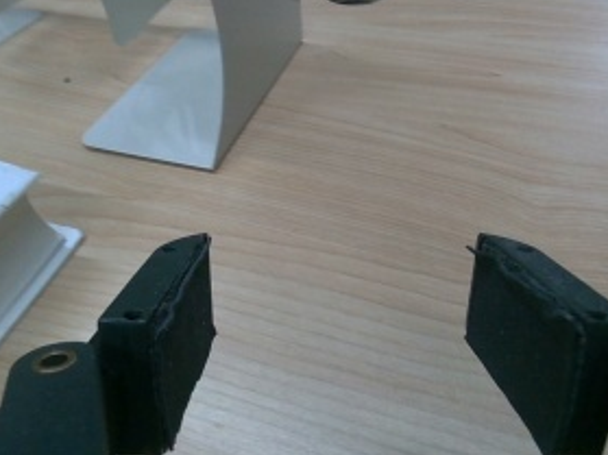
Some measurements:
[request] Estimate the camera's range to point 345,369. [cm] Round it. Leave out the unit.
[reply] 16
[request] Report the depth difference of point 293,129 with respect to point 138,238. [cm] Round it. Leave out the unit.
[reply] 4
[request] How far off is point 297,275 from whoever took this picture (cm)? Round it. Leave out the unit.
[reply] 19
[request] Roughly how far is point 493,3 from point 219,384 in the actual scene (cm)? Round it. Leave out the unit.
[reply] 32
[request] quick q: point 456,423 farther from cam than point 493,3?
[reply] No
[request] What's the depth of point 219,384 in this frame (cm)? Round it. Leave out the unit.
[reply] 16
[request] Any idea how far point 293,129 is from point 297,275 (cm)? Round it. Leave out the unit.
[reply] 10
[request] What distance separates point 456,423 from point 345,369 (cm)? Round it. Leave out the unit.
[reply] 4
